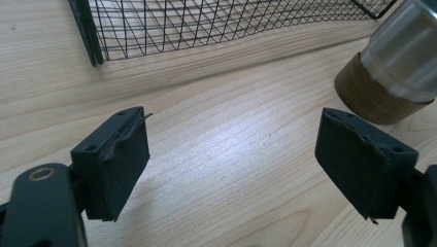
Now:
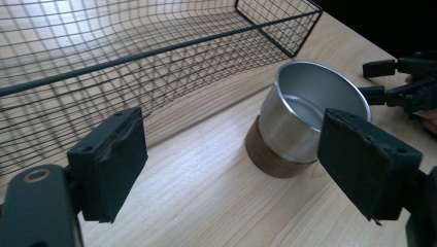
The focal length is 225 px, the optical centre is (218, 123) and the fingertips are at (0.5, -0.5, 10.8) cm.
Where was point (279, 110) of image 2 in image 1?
[419, 25]
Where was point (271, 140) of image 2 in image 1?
[386, 69]
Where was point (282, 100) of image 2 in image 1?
[428, 10]
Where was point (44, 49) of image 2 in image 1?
out of view
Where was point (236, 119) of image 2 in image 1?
[323, 62]
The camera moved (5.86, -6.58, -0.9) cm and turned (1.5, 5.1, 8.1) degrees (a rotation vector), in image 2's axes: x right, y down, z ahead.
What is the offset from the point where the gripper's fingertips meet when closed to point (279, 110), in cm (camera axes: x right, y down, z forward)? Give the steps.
In image 1: (419, 25)
Lens distortion: small
With the camera's turn undone = (419, 25) rotated by (-1.5, -5.1, -8.1) degrees = (370, 14)
Parallax in y = 14 - 110 = -96 px
Pixels from centre = 14 - 123 = -109 px
Depth = (focal length × move down - pixels from centre × move ahead) / parallax = (225 × (-6.58) - (-109) × (-0.9)) / (-96) = (-1480.5 - 98.1) / (-96) = -1578.6 / (-96) = 16.4 cm
Right of the camera = (x - centre x) × depth / focal length = (279 - 218) × 16.4 / 225 = 4.4 cm
Down from the camera = (y - centre y) × depth / focal length = (110 - 123) × 16.4 / 225 = -0.9 cm
Offset = (right, down, depth) - fingertips = (4.4, -0.9, 16.4) - (0.5, -0.5, 10.8) = (3.9, -0.4, 5.6) cm
Would closing now pinch that exact spot? no
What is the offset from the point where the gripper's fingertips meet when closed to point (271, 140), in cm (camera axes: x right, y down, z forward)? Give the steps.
In image 1: (386, 69)
Lens distortion: small
With the camera's turn undone = (386, 69) rotated by (-1.5, -5.1, -8.1) degrees = (348, 58)
Parallax in y = 58 - 140 = -82 px
Pixels from centre = 58 - 123 = -65 px
Depth = (focal length × move down - pixels from centre × move ahead) / parallax = (225 × (-6.58) - (-65) × (-0.9)) / (-82) = (-1480.5 - 58.5) / (-82) = -1539 / (-82) = 18.8 cm
Right of the camera = (x - centre x) × depth / focal length = (271 - 218) × 18.8 / 225 = 4.4 cm
Down from the camera = (y - centre y) × depth / focal length = (140 - 123) × 18.8 / 225 = 1.4 cm
Offset = (right, down, depth) - fingertips = (4.4, 1.4, 18.8) - (0.5, -0.5, 10.8) = (3.9, 1.9, 8.0) cm
Would closing now pinch that exact spot? no
